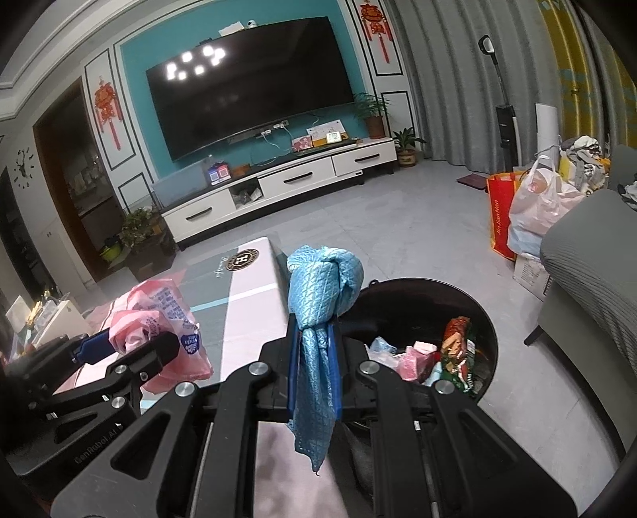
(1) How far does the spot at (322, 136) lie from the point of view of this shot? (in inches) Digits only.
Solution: 78.1
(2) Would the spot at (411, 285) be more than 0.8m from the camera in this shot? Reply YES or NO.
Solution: NO.
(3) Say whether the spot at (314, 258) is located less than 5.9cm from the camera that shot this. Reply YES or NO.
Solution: NO.
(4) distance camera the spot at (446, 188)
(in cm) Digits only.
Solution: 160.4
